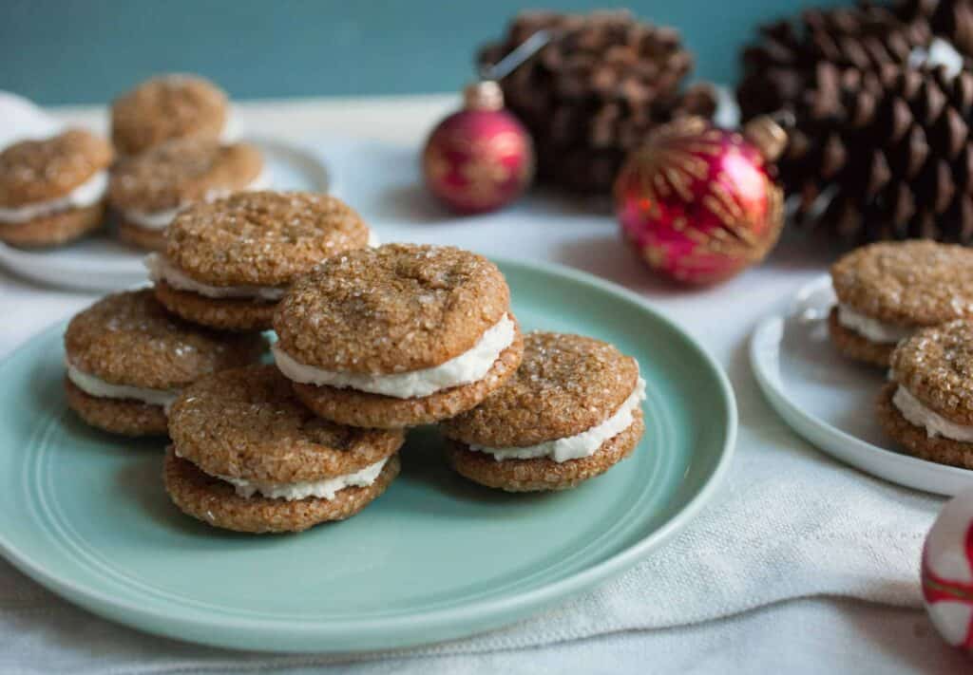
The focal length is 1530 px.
Operator: Measured side to side, is the gingerbread sandwich cookie located at <398, 335> larger than 100 mm? Answer yes or no.
Robot: No.
Operator: Can you estimate how long the cream filling located at <411, 379> is?
Robot: 58 mm.
Operator: Is the red glass ornament located at <702, 199>'s width under 40 mm? Answer yes or no.
Robot: No.
Operator: will need to grip the pine cone located at <595, 90>, how wide is it
Robot: 80 mm.
Operator: Find the distance between the brown textured cookie located at <260, 510> and the camera.
Robot: 390 mm.
Operator: Which one is more distant from the lens: the ornament hanger loop located at <519, 55> or the cream filling located at <411, 379>?
Robot: The ornament hanger loop.
